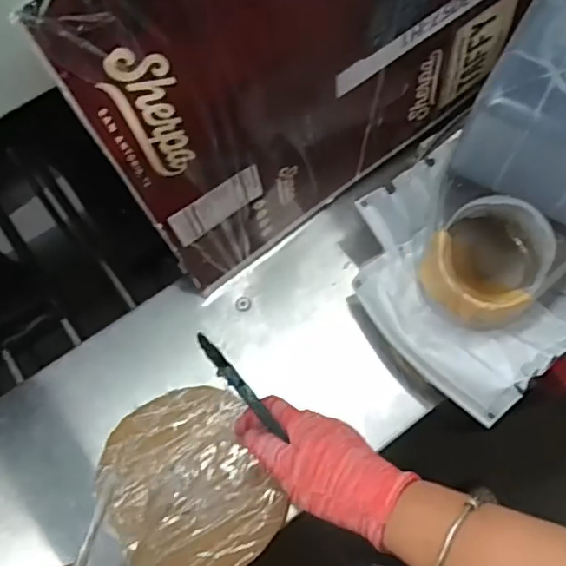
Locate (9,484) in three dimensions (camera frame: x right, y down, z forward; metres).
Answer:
(-0.246, 0.181, 0.526)

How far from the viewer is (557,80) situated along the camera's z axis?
39.9 cm

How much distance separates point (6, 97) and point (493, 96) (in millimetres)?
315

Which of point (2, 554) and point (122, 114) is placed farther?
point (2, 554)

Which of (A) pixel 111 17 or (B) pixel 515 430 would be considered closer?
(A) pixel 111 17

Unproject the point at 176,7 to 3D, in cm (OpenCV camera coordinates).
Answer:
(-5.8, -15.1, 32.0)

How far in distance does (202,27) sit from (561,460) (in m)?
1.15

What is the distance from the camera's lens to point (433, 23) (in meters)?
0.46

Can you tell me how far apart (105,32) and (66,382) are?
349mm

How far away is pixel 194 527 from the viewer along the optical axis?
482 mm

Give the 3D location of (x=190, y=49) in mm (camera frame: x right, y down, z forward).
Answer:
(-54, -138, 344)

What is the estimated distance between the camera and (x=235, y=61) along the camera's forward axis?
14.48 inches

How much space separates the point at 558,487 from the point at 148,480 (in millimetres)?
994

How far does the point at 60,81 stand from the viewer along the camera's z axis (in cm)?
32.0

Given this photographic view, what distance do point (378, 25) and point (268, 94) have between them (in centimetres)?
9.9

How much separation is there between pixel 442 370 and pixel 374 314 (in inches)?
2.93

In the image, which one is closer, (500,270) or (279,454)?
(279,454)

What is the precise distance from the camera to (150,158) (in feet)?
1.27

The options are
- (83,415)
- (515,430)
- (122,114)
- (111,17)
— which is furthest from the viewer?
(515,430)

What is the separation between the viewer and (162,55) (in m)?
0.34

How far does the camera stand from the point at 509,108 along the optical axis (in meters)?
0.41

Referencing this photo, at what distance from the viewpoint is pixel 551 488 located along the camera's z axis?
1191 mm

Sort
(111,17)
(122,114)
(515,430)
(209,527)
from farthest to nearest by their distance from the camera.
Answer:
(515,430) > (209,527) > (122,114) > (111,17)
